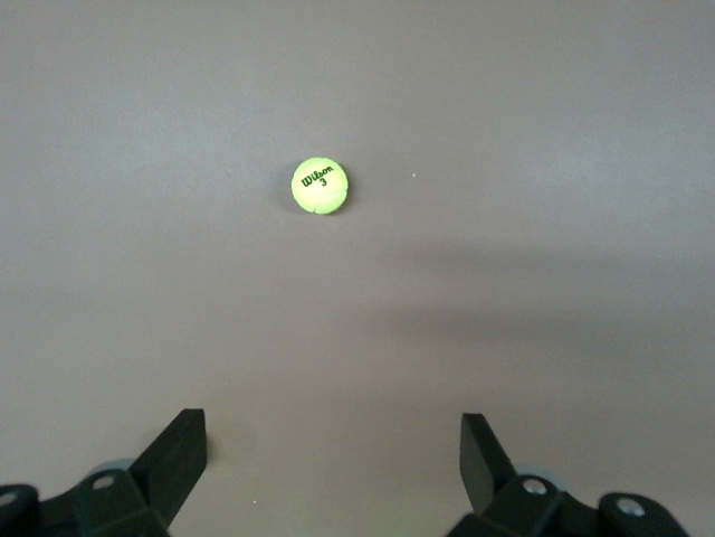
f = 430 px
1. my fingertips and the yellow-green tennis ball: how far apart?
approximately 38.8cm
